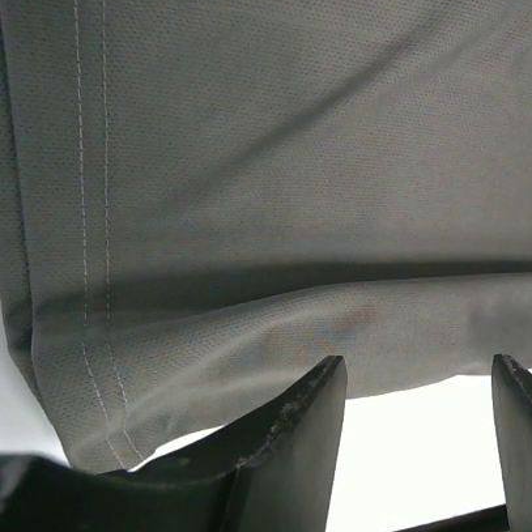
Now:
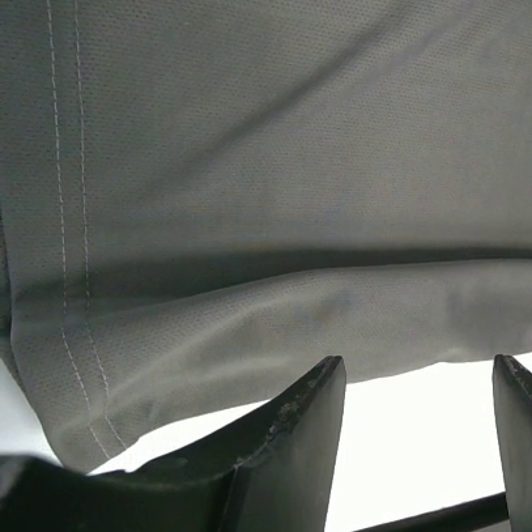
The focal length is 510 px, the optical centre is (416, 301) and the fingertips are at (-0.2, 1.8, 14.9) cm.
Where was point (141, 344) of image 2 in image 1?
[161, 361]
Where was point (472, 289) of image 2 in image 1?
[494, 303]
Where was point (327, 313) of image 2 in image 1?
[347, 327]
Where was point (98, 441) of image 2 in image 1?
[116, 454]
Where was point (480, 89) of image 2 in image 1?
[510, 101]
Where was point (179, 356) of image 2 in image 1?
[198, 370]
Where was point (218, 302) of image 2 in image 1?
[239, 317]
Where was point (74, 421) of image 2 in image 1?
[93, 436]
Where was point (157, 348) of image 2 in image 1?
[177, 364]
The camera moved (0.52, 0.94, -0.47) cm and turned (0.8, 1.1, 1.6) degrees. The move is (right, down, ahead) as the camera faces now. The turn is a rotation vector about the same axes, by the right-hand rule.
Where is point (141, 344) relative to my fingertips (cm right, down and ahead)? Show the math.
Match in image 1: (161, 361)
Lens distortion: small
Corrected for the turn = (161, 361) rotated by (-0.8, -1.1, -1.6) degrees = (150, 376)
Shift in y = 376 − 344 = 32 px
Pixels from centre = 376 − 301 = 75 px
Depth = (focal length × move down − pixels from centre × move ahead) / shift = (510 × 0.94 − 75 × (-0.47)) / 32 = (479.4 − (-35.25)) / 32 = 514.65 / 32 = 16.1 cm
Right of the camera = (x − centre x) × depth / focal length = (141 − 416) × 16.1 / 510 = -8.7 cm
Down from the camera = (y − centre y) × depth / focal length = (344 − 301) × 16.1 / 510 = 1.4 cm
Offset = (right, down, depth) − fingertips = (-8.7, 1.4, 16.1) − (-0.2, 1.8, 14.9) = (-8.5, -0.4, 1.2) cm
Would the fingertips close on that exact spot? no
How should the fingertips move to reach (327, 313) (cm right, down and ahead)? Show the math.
Match in image 1: (347, 327)
Lens distortion: small
Corrected for the turn = (347, 327) rotated by (-0.8, -1.1, -1.6) degrees = (338, 336)
Shift in y = 336 − 313 = 23 px
Pixels from centre = 336 − 301 = 35 px
Depth = (focal length × move down − pixels from centre × move ahead) / shift = (510 × 0.94 − 35 × (-0.47)) / 23 = (479.4 − (-16.45)) / 23 = 495.85 / 23 = 21.6 cm
Right of the camera = (x − centre x) × depth / focal length = (327 − 416) × 21.6 / 510 = -3.8 cm
Down from the camera = (y − centre y) × depth / focal length = (313 − 301) × 21.6 / 510 = 0.5 cm
Offset = (right, down, depth) − fingertips = (-3.8, 0.5, 21.6) − (-0.2, 1.8, 14.9) = (-3.6, -1.3, 6.7) cm
Would the fingertips close on that exact spot? no
